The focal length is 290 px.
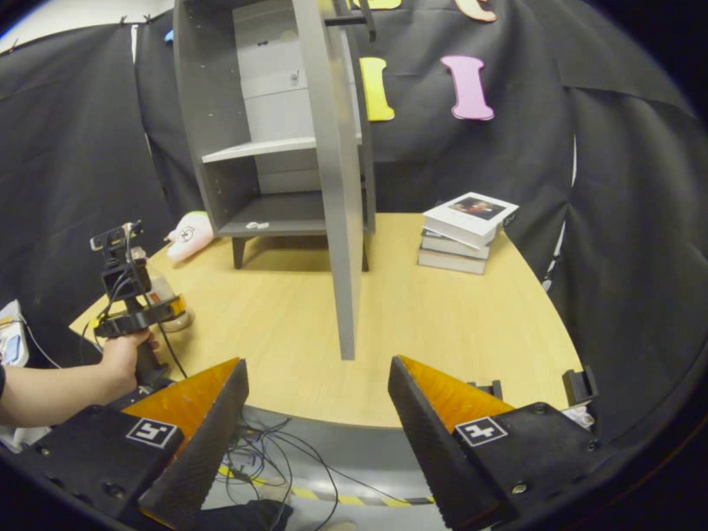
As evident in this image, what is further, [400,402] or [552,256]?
[552,256]

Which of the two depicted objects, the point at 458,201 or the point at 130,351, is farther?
the point at 458,201

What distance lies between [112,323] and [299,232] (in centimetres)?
37.8

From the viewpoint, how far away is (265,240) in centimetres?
73.8

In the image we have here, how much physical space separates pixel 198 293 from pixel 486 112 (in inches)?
40.01

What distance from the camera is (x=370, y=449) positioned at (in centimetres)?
82.6

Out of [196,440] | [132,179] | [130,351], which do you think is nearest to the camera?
[196,440]

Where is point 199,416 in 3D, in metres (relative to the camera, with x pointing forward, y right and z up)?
(0.080, -0.057, -0.069)

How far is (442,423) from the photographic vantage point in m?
0.085

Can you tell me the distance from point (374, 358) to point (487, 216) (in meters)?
0.421

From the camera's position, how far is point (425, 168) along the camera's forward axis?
0.797m

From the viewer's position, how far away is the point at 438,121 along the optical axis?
2.348ft

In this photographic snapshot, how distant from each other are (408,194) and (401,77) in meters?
0.436

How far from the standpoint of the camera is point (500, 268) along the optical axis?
585mm

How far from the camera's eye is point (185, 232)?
656 millimetres

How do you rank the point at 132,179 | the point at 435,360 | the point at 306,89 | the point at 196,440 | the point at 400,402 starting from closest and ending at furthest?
1. the point at 196,440
2. the point at 400,402
3. the point at 435,360
4. the point at 306,89
5. the point at 132,179

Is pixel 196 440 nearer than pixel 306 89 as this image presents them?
Yes

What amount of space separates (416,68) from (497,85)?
28.2 cm

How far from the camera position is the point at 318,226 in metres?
0.527

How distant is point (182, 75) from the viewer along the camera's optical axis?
0.356m

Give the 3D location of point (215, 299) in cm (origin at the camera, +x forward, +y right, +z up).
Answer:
(54.4, -29.8, -8.8)

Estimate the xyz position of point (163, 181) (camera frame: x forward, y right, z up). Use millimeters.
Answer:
(891, -772, 393)

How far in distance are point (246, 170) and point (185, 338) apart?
47.9cm
